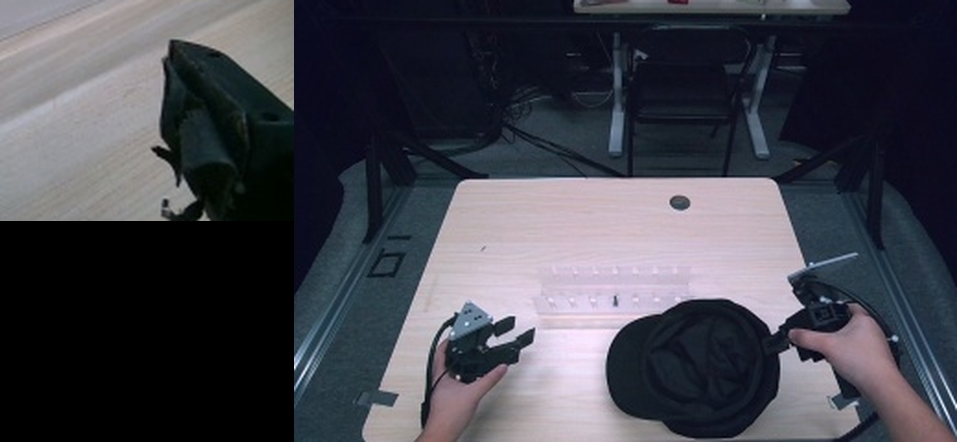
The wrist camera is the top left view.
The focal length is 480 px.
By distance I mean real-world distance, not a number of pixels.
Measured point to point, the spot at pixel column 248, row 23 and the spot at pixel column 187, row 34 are 3.5 cm apart.
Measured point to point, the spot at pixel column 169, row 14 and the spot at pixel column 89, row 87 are 6.0 cm apart.
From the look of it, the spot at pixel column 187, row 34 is 22.5 cm from the camera.
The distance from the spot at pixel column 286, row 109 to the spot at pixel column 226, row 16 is 16.3 cm.
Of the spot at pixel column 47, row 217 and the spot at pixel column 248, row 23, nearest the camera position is the spot at pixel column 47, row 217.
